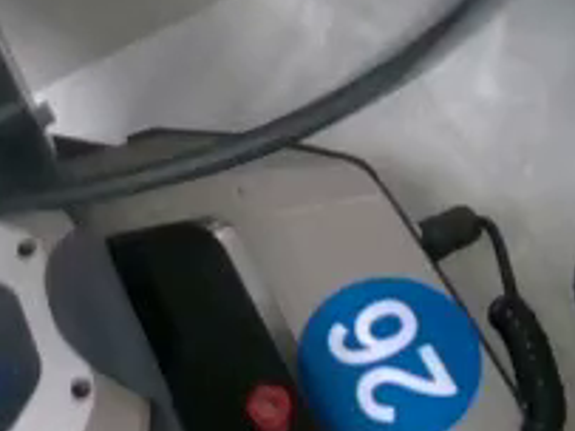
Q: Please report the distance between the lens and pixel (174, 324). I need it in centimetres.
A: Roughly 52.4 centimetres.
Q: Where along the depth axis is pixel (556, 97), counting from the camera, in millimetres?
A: Maybe 895 millimetres.
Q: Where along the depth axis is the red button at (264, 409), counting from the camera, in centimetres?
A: 50.0 centimetres.
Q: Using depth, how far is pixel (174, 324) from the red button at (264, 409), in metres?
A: About 0.071 metres.
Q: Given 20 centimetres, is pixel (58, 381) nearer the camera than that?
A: No
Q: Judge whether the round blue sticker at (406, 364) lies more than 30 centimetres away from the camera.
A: Yes
